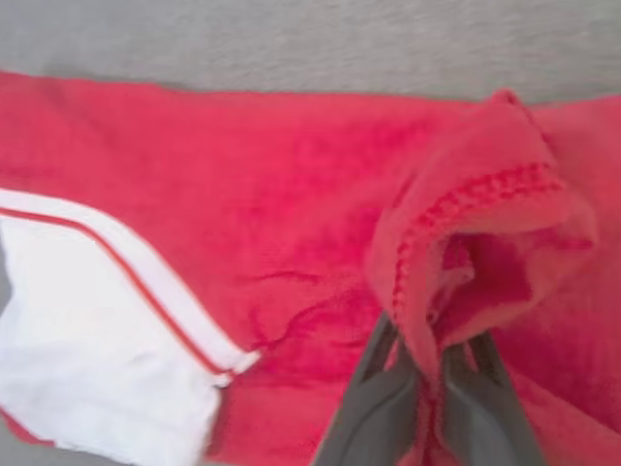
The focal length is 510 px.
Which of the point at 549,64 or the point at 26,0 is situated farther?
the point at 26,0

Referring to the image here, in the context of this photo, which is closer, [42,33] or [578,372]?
[578,372]

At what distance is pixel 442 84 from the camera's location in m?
0.18

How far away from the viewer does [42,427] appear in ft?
0.88

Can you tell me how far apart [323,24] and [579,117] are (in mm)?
111

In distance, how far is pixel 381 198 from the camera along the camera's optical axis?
0.585 ft

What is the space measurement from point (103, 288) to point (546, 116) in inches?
7.84

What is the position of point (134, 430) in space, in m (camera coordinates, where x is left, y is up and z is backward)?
(0.073, -0.084, -0.239)

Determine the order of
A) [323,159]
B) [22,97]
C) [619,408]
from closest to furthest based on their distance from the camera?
[619,408] → [323,159] → [22,97]

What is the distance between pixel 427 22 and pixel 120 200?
0.15 m

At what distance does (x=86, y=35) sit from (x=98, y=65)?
0.02 meters

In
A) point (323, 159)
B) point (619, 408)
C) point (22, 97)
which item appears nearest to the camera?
point (619, 408)

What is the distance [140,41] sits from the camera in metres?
0.26

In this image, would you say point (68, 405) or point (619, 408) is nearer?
point (619, 408)

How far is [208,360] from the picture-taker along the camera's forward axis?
21.9cm

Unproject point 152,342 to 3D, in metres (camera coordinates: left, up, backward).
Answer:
(0.065, -0.046, -0.234)

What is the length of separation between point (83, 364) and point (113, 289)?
0.04 metres

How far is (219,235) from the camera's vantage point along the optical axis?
0.725 feet

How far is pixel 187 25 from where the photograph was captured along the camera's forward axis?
24.8 cm

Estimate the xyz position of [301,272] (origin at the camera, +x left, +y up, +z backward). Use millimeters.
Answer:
(3, -15, -199)

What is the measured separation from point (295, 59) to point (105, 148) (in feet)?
0.32

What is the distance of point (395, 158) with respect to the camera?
0.586 ft

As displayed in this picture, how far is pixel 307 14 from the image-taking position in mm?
212
